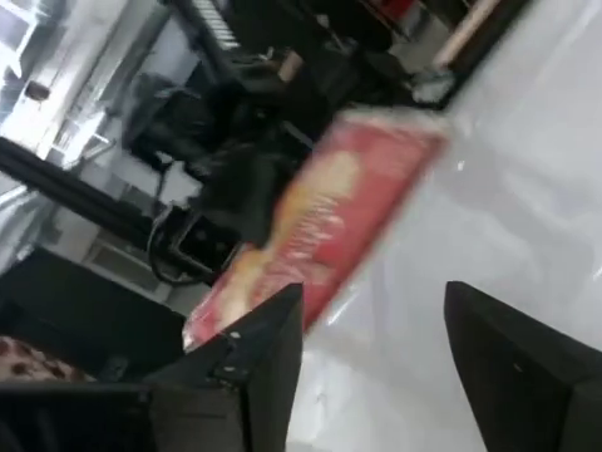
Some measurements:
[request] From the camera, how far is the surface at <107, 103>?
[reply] The camera is 3.654 metres from the surface at <107, 103>.
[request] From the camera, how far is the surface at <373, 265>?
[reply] The camera is 0.485 metres from the surface at <373, 265>.
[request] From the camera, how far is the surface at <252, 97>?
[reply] The camera is 0.383 metres from the surface at <252, 97>.
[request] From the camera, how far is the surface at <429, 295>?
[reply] The camera is 0.360 metres from the surface at <429, 295>.
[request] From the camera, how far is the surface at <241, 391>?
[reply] The camera is 0.058 metres from the surface at <241, 391>.
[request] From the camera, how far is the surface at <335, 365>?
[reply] The camera is 0.435 metres from the surface at <335, 365>.
